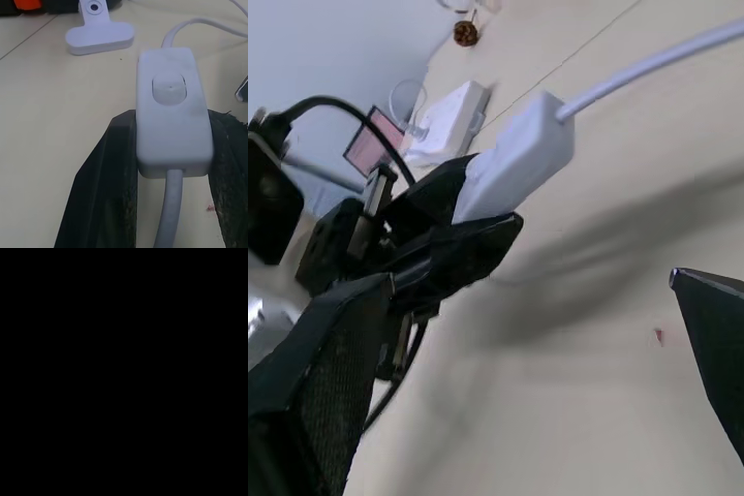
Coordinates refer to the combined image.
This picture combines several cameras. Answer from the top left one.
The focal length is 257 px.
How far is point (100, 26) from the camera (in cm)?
28.3
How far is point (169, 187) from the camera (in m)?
0.074
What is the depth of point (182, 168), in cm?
7.6
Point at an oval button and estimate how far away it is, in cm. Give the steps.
Location: (169, 89)
Edge pixels: (152, 89), (186, 89)
Size in the image = 186 − 152 = 34 px
True size ≈ 1.1 cm
Distance from the camera = focal length × true size ÷ size in the image = 257 × 1.1 ÷ 34 = 8.3 cm
